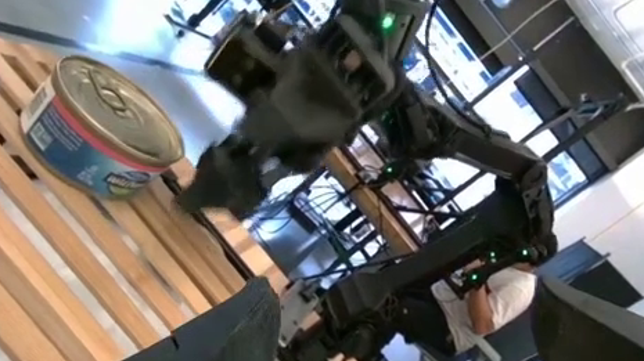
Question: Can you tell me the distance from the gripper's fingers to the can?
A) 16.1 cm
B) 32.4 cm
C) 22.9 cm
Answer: C

